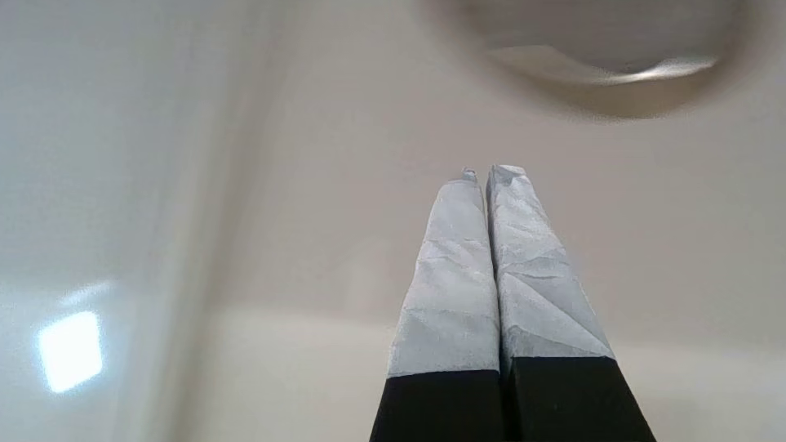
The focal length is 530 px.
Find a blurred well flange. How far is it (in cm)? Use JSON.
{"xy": [591, 93], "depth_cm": 43.8}
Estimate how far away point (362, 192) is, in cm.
40.2
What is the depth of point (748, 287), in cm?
39.2
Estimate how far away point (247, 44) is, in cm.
44.1
